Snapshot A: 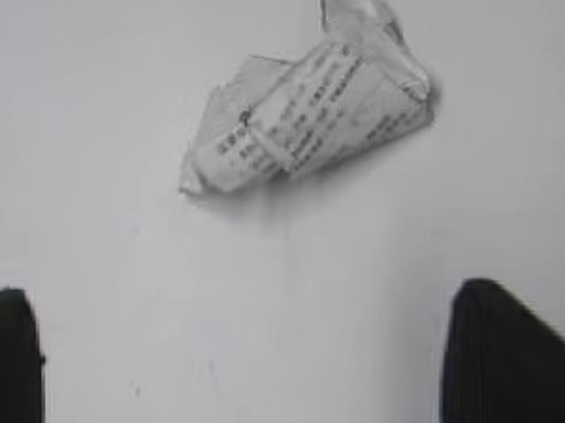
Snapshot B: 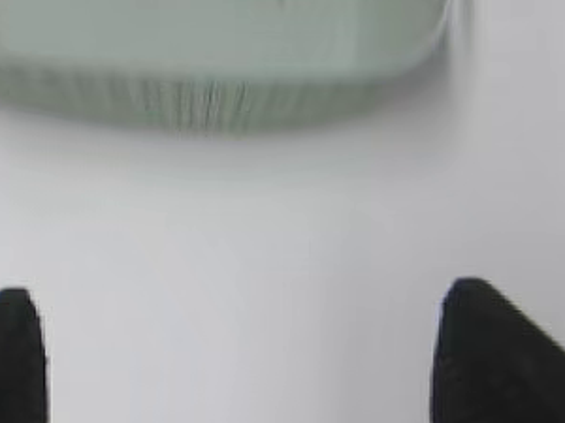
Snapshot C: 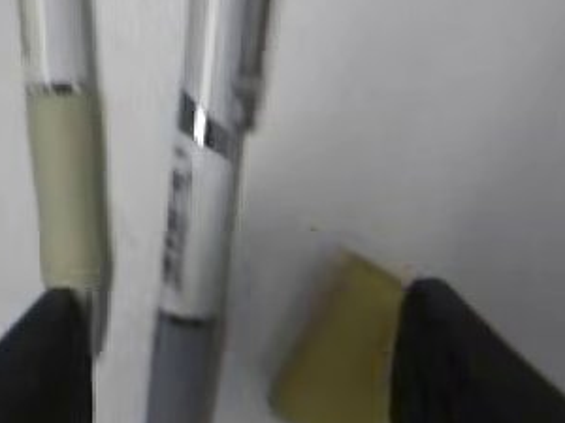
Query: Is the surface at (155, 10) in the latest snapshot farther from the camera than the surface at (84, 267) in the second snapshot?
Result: No
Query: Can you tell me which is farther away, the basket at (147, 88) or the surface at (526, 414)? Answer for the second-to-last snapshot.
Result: The basket at (147, 88)
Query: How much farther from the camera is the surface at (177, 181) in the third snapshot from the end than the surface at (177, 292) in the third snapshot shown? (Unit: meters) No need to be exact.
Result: 0.09 meters
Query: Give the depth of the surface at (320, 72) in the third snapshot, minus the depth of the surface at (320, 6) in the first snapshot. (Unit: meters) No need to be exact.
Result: -0.10 meters
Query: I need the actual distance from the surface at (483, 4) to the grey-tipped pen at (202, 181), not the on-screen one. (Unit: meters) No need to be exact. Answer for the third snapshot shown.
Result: 0.06 meters
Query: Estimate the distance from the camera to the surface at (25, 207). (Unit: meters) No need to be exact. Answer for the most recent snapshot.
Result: 0.17 meters
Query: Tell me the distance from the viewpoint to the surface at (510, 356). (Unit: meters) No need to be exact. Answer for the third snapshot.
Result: 0.10 meters
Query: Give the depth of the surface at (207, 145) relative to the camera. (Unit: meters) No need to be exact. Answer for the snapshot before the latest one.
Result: 0.37 meters
